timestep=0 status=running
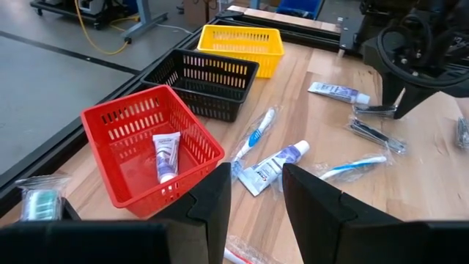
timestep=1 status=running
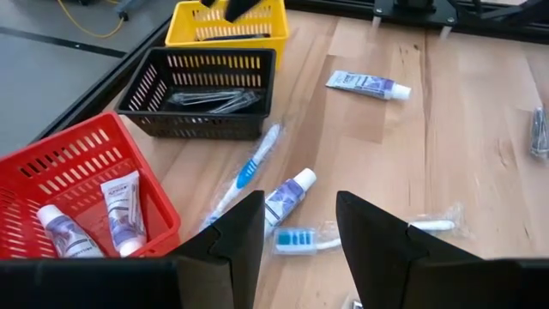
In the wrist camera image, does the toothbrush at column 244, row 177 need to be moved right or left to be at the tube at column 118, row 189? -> Left.
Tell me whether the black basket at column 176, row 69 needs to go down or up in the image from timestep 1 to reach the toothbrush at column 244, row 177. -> Down.
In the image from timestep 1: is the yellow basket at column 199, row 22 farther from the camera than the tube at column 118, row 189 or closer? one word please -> Farther.
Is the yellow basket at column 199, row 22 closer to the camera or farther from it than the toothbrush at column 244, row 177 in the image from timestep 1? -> Farther.
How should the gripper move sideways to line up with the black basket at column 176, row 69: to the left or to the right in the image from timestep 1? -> Left.
